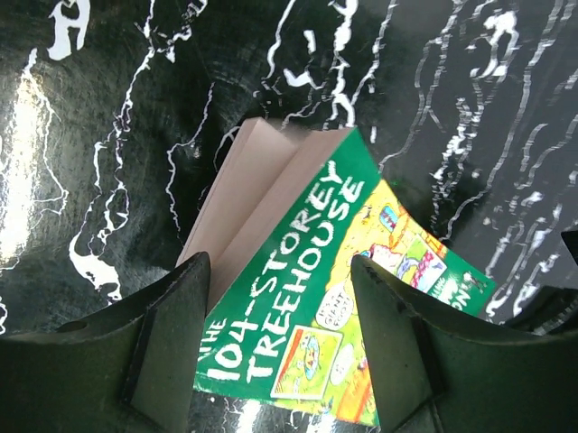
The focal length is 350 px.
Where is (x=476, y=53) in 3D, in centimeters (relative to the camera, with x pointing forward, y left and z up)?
(23.2, -12.4, 11.1)

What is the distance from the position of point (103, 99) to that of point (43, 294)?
0.107m

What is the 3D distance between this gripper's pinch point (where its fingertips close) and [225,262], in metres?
0.029

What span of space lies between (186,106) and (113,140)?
3.9 cm

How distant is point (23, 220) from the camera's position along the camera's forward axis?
168mm

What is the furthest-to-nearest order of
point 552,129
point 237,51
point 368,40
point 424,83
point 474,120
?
1. point 552,129
2. point 474,120
3. point 424,83
4. point 368,40
5. point 237,51

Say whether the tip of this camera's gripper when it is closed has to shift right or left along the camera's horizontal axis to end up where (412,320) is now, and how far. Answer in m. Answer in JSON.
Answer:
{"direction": "right", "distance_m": 0.031}

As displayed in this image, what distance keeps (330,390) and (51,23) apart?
8.98 inches

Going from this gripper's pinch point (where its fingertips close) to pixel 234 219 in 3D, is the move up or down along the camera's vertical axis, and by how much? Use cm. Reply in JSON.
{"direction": "up", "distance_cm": 1.9}

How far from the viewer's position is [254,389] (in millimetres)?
170

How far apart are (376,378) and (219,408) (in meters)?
0.181

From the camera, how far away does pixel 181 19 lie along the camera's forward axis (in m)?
0.164

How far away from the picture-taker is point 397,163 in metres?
0.239

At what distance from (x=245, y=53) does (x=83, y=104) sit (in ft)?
0.266

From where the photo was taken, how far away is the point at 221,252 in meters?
0.167

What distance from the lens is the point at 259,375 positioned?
170mm

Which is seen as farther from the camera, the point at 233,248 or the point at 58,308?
the point at 58,308

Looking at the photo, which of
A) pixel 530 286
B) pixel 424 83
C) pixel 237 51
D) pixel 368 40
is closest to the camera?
pixel 237 51

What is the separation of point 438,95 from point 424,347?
202 millimetres

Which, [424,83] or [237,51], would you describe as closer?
[237,51]

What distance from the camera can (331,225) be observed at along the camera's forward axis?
0.169 m

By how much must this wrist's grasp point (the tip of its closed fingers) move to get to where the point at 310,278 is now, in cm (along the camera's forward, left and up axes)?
(2.3, -1.2, -0.9)

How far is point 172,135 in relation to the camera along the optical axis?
0.180 metres

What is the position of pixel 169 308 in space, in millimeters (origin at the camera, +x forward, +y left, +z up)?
(96, 33, -24)

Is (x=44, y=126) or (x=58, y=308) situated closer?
(x=44, y=126)

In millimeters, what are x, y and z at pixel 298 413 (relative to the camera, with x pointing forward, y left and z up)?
(291, -7, -161)

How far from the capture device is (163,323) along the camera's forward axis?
0.091 m
